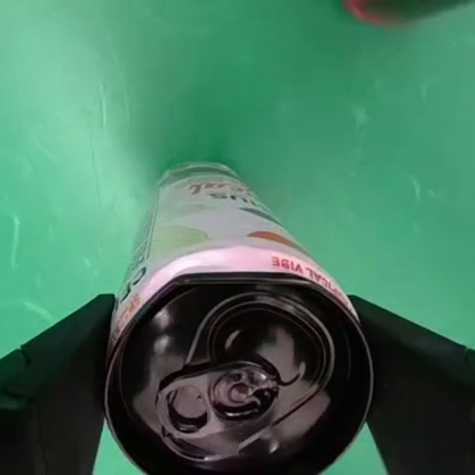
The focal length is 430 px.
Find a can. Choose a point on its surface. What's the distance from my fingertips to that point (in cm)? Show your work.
Where the fingertips would meet: pixel (229, 316), depth ≈ 11.0 cm
Can: pixel (240, 381), depth ≈ 8.5 cm
Ahead = object depth − fingertip depth = 8.5 − 11.0 = -2.5 cm
Right of the fingertips ≈ 0.0 cm
Down from the fingertips ≈ 0.9 cm
Straight-line distance = √(ahead² + right² + down²) = √((-2.5)² + 0.0² + 0.9²) = 2.7 cm
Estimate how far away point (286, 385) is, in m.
0.087
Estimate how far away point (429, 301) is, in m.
0.256
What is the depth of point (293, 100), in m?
0.224
